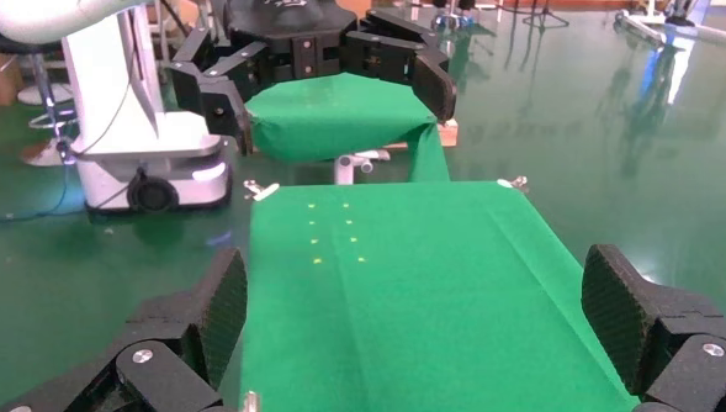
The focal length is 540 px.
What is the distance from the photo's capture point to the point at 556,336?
730mm

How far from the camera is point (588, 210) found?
80.97 inches

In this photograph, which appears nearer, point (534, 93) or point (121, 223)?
point (121, 223)

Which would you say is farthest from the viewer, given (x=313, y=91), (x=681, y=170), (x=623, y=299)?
(x=681, y=170)

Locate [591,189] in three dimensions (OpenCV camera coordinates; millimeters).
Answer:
(943, -68, 2189)

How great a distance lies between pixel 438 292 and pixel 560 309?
18.1 cm

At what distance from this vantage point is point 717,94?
310.5 centimetres

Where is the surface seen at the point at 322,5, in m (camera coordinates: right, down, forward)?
(-0.023, -0.116, 0.319)

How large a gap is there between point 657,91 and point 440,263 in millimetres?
2881

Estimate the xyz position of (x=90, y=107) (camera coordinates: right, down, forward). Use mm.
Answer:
(-834, -299, 1686)

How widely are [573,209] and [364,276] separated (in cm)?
148.0

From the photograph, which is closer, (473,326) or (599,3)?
(473,326)

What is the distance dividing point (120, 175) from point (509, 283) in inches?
55.86

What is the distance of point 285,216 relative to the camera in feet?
3.243

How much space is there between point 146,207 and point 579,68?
2829 mm

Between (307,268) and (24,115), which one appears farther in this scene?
(24,115)

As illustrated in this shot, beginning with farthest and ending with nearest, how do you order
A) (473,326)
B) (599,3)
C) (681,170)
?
(599,3)
(681,170)
(473,326)

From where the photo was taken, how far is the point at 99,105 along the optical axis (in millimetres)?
1690

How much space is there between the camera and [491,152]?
8.124 ft

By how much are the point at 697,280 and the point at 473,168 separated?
97.0 centimetres

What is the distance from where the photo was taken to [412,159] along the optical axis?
1462mm

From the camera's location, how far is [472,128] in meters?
2.681

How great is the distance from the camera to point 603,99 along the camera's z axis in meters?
3.028
